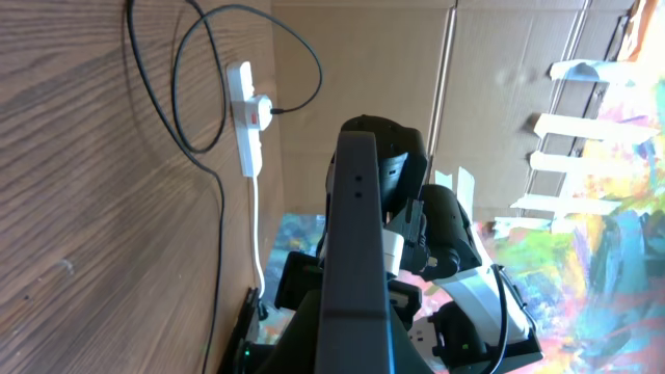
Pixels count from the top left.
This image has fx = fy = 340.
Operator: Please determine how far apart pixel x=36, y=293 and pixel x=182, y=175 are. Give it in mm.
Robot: 208 millimetres.
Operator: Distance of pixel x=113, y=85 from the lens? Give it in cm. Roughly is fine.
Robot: 28 centimetres.
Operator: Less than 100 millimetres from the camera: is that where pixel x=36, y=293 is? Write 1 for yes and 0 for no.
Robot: 0
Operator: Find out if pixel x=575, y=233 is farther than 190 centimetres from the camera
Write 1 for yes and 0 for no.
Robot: 0
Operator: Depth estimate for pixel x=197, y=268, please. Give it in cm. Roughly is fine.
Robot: 46 centimetres.
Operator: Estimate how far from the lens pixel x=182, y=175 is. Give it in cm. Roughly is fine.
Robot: 41 centimetres.
